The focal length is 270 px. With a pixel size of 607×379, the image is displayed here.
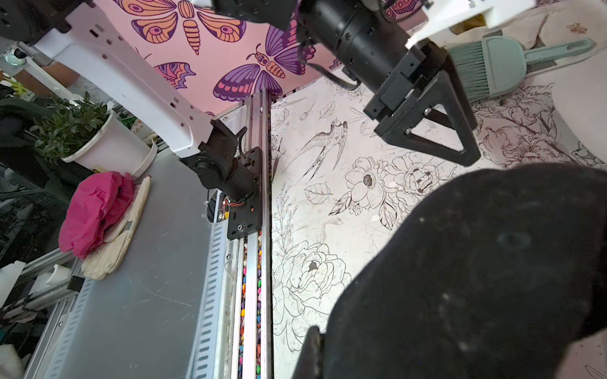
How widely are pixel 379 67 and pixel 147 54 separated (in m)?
0.662

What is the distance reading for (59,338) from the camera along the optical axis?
0.634m

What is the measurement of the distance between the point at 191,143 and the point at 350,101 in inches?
12.48

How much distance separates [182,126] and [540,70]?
53.8cm

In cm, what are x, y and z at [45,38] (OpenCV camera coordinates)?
(-26.6, -14.6, 30.6)

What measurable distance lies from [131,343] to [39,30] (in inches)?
18.24

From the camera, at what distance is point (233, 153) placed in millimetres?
498

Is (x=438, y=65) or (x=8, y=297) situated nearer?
(x=438, y=65)

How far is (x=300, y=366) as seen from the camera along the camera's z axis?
0.075 m

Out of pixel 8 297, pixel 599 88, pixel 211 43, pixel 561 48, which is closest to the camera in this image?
pixel 599 88

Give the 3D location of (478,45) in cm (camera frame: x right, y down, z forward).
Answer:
(29.8, -22.8, 43.4)

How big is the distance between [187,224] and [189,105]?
0.280 m

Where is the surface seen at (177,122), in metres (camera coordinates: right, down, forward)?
(-0.179, -0.090, 0.409)

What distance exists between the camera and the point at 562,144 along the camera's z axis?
0.316 metres

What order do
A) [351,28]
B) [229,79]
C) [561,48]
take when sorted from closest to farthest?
[351,28] → [561,48] → [229,79]

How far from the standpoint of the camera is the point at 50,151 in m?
0.714

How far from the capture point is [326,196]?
468mm

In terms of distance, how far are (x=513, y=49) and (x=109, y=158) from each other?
933 mm

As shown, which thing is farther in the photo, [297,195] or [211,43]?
[211,43]

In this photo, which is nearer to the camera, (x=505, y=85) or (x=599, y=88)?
(x=599, y=88)

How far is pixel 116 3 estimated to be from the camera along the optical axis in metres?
0.602

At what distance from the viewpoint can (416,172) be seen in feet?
1.317

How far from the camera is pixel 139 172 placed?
83.0 cm
